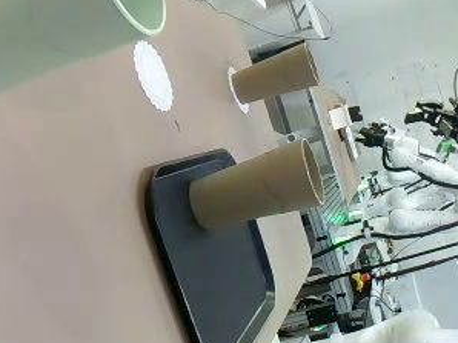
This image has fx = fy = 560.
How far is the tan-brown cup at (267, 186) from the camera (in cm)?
69.5
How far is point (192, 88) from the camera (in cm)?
88.8
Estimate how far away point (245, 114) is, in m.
1.178
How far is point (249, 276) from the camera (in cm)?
90.5
